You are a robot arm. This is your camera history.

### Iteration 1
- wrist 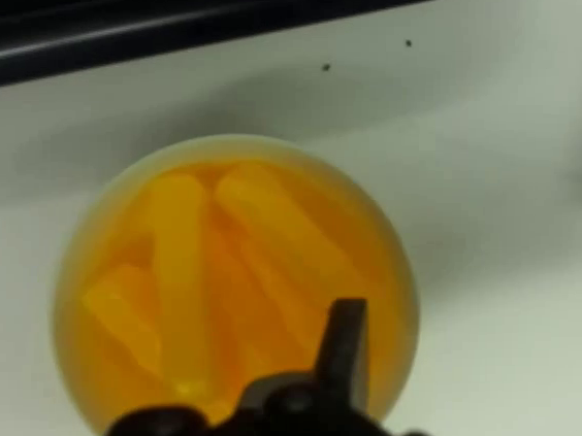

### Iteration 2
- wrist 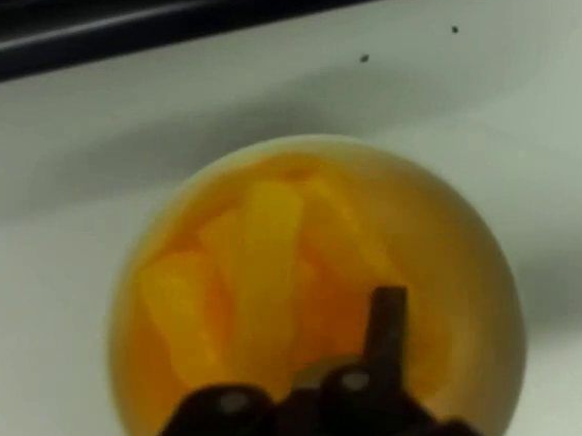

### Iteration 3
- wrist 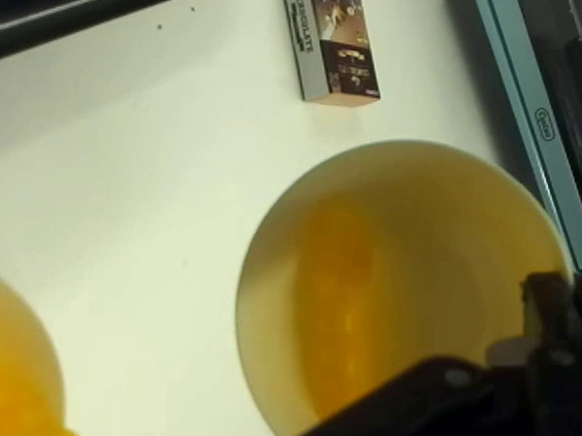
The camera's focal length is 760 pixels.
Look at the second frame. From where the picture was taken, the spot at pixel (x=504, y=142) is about 18.8 cm away.
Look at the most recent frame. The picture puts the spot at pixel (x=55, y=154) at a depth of 27.3 cm.
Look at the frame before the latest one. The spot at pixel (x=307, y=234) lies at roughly 14.4 cm from the camera.
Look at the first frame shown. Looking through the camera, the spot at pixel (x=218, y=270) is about 15.7 cm away.
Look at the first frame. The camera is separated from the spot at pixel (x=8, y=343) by 22.2 cm.
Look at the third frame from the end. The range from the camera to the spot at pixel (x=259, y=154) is 16.4 cm.
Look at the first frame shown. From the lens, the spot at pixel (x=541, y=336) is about 21.5 cm away.
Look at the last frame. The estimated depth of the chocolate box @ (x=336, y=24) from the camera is 39.7 cm.
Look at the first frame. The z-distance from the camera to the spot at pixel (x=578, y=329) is 21.4 cm.
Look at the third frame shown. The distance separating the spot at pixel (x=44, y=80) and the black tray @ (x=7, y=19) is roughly 3.2 cm.
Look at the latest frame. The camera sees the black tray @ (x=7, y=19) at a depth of 24.6 cm.
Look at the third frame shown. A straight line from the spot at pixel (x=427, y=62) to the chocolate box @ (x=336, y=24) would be 13.9 cm long.
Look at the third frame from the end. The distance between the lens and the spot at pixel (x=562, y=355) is 21.5 cm.
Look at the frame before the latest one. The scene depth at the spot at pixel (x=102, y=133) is 19.4 cm.
